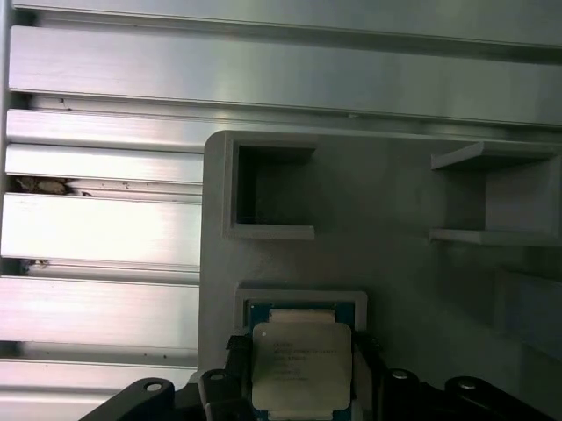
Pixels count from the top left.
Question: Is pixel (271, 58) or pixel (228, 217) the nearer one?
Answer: pixel (228, 217)

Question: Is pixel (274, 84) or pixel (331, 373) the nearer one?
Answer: pixel (331, 373)

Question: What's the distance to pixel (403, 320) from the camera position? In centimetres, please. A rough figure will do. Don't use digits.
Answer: sixteen centimetres

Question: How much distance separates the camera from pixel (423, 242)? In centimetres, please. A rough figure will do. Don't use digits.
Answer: sixteen centimetres

